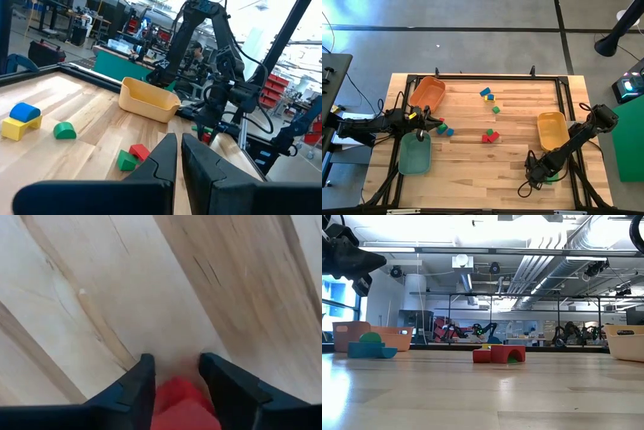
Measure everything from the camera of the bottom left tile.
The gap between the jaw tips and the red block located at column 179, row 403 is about 1.0 inches.
